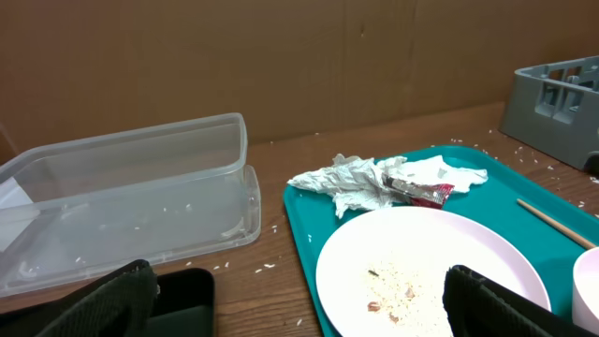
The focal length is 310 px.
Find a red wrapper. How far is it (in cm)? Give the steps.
Location: (416, 195)
Edge pixels: (389, 189), (448, 197)
Size in pixels = sqrt((448 - 389)^2 + (197 - 189)^2) = 60 px
Physical size ≈ 6.6 cm
Depth = focal length * physical size / size in pixels = 310 * 6.6 / 60 = 34.1 cm
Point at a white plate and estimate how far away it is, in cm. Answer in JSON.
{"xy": [413, 229], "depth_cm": 32.7}
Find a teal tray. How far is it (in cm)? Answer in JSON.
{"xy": [488, 205], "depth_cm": 36.5}
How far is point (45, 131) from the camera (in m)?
0.54
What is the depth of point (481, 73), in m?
0.63
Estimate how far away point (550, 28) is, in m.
0.61
